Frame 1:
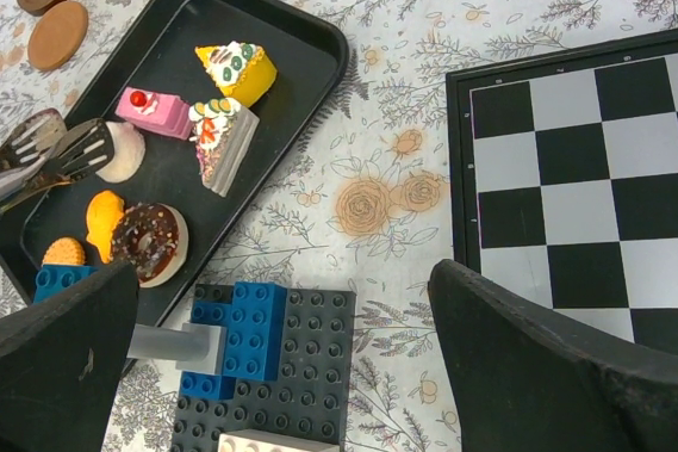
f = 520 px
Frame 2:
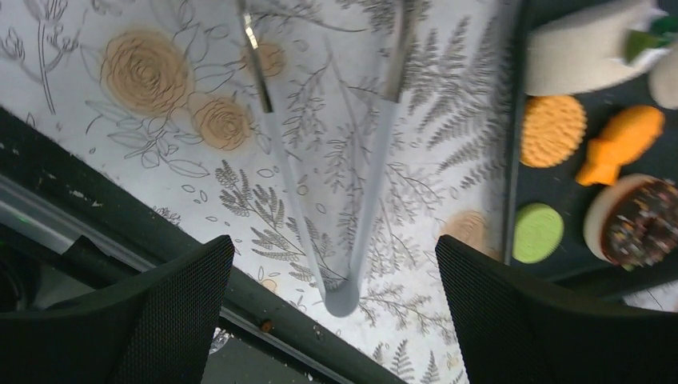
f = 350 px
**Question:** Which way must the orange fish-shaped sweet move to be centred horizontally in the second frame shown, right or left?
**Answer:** Left.

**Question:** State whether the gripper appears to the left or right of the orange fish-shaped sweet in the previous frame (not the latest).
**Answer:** Right.

